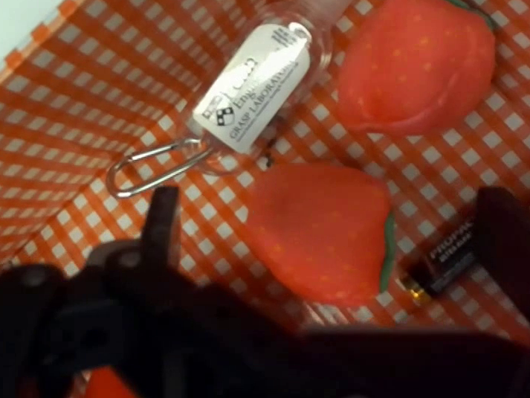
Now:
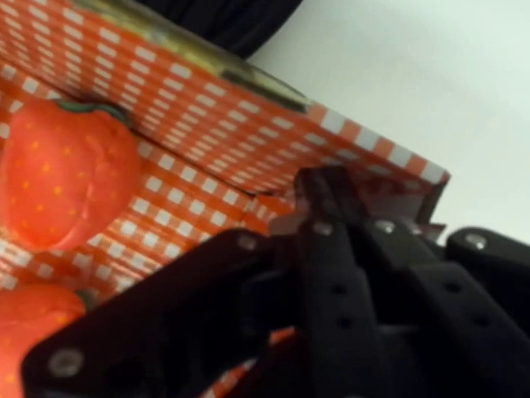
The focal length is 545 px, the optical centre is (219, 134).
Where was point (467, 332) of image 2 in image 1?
on the gripper
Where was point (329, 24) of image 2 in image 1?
out of view
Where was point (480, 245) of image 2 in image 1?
on the gripper
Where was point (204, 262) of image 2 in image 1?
on the gripper
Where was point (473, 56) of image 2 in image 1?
out of view
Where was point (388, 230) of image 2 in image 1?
on the gripper
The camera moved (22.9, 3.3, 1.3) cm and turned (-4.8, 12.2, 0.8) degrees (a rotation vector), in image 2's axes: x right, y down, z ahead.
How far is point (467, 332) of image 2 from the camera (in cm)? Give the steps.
Match in image 1: it moves with the camera, so can't triangulate
Depth by eye ≈ 8.6 cm
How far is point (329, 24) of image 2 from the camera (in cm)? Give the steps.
Match in image 1: out of view, so can't triangulate
Depth by eye ≈ 24.0 cm
